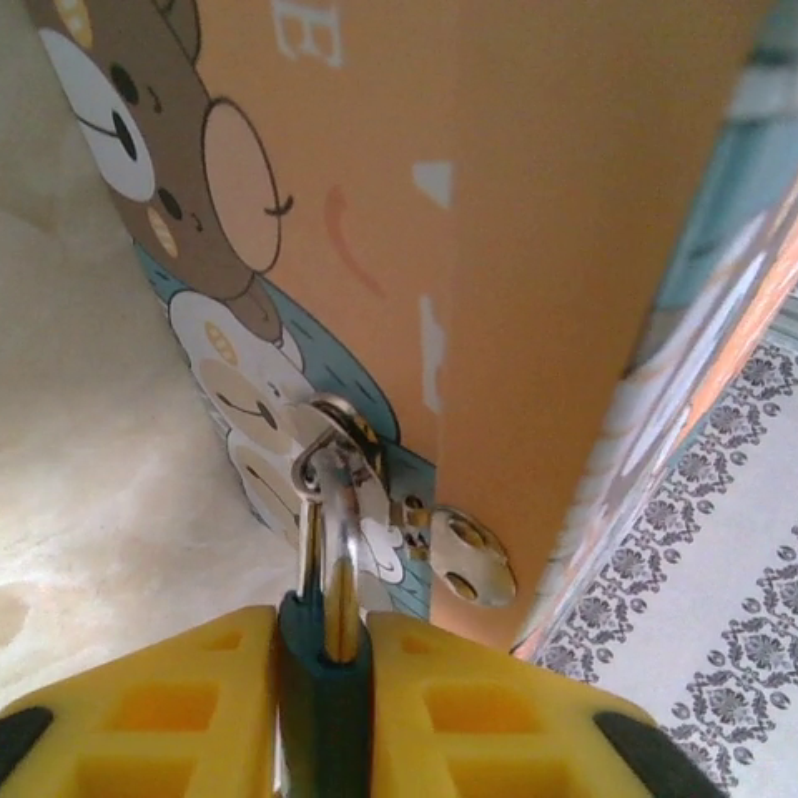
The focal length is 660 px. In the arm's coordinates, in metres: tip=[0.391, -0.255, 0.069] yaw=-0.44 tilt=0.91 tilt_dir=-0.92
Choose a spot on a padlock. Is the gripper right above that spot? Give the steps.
Padlock: pixel (323, 707)
Going straight down, the gripper lands at: (107, 457)
Offset right in the image ≈ -0.010 m (as if seen from straight overhead; perspective puts the point's pixel right of the landing spot)
Offset up in the image ≈ 0.016 m (as if seen from straight overhead; perspective puts the point's pixel below the landing spot)
Image right, in the arm's axes = (cos(yaw), sin(yaw)) = (cos(-0.44), sin(-0.44)) = (0.905, -0.426)
Image up, in the arm's axes = (-sin(yaw), cos(yaw)) = (0.426, 0.905)
Move = offset right * image right + offset up * image up = -0.010 * (0.905, -0.426) + 0.016 * (0.426, 0.905) = (-0.002, 0.019) m
New position = tip + move = (0.391, -0.255) + (-0.002, 0.019) = (0.389, -0.236) m
Length of the move = sqrt((-0.002)^2 + 0.019^2) = 0.019 m
Lined up (within 0.02 m)? 0.019 < 0.02, so yes
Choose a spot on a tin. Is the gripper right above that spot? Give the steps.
Tin: pixel (544, 251)
Going straight down, the gripper lands at: (107, 457)
Offset right in the image ≈ 0.013 m
Offset up in the image ≈ 0.065 m
Image right, in the arm's axes = (cos(yaw), sin(yaw)) = (cos(-0.44), sin(-0.44)) = (0.905, -0.426)
Image up, in the arm's axes = (-sin(yaw), cos(yaw)) = (0.426, 0.905)
Move = offset right * image right + offset up * image up = 0.013 * (0.905, -0.426) + 0.065 * (0.426, 0.905) = (0.039, 0.053) m
New position = tip + move = (0.391, -0.255) + (0.039, 0.053) = (0.430, -0.202) m
Length of the move = sqrt(0.039^2 + 0.053^2) = 0.066 m
Lined up (within 0.02 m)? 0.066 >= 0.02, so no
